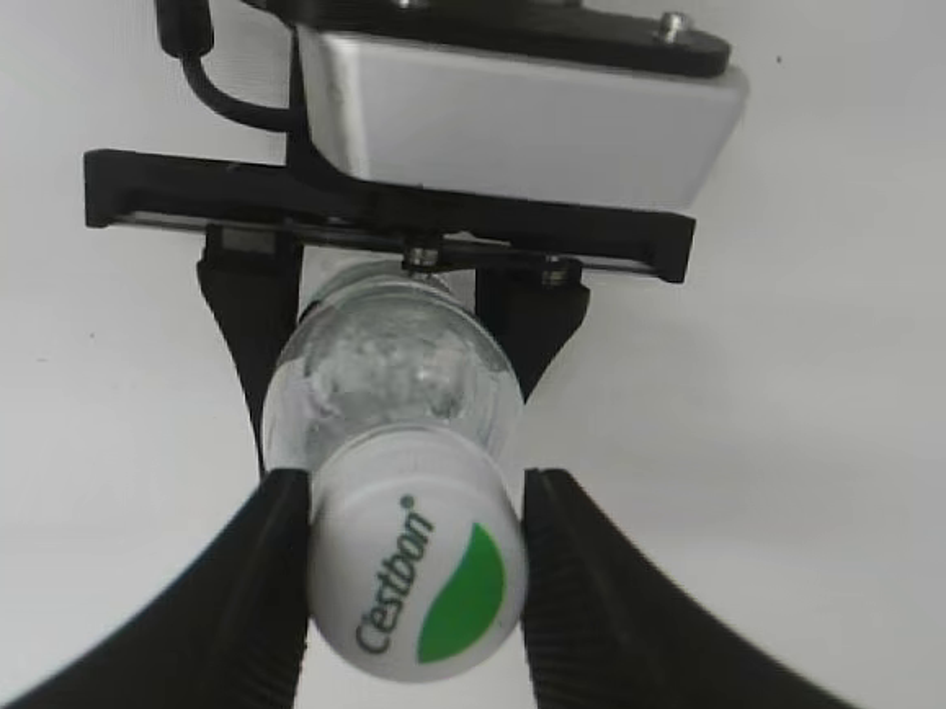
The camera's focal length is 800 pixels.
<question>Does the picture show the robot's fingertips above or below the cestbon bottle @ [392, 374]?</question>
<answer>Below.</answer>
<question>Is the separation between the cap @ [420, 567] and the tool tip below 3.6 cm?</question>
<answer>Yes.</answer>
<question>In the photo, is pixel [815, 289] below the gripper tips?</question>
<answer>No.</answer>
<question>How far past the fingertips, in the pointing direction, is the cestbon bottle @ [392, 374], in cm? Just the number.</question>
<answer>3.9</answer>
